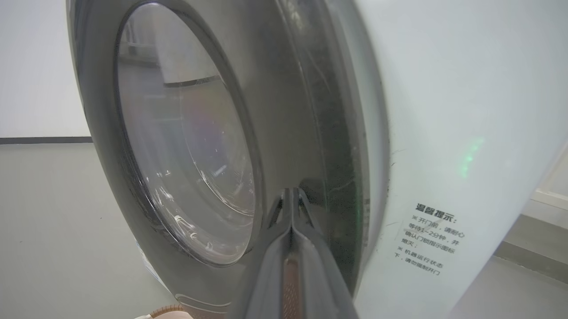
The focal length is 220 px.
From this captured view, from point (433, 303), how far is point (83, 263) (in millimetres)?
868

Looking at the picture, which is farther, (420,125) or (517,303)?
(517,303)

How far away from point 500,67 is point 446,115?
0.03 meters

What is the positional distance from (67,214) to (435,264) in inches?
44.51

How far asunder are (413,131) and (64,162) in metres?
1.54

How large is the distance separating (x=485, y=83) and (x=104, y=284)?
2.739 feet

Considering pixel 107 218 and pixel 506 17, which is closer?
pixel 506 17

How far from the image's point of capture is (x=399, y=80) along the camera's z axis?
0.365 feet

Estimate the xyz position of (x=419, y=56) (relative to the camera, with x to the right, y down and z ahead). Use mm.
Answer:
(65, -49, 101)

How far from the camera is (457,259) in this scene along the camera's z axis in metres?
0.11

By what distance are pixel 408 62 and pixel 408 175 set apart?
6.0 centimetres

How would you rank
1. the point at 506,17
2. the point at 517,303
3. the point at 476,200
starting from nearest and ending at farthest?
the point at 506,17
the point at 476,200
the point at 517,303

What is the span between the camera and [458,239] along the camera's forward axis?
11.1 centimetres

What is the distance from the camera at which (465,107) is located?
3.82 inches

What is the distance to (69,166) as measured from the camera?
41.81 inches

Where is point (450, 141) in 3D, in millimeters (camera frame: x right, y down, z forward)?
(82, -8, 104)

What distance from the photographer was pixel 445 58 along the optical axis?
9.6 centimetres

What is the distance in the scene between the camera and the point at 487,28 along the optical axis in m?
0.09

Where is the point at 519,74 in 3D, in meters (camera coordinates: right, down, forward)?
(0.097, -0.035, 0.083)

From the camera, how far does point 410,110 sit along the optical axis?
0.367ft

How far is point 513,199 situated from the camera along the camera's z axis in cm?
9.5

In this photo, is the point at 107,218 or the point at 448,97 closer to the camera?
the point at 448,97

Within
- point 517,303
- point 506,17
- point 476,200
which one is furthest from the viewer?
point 517,303
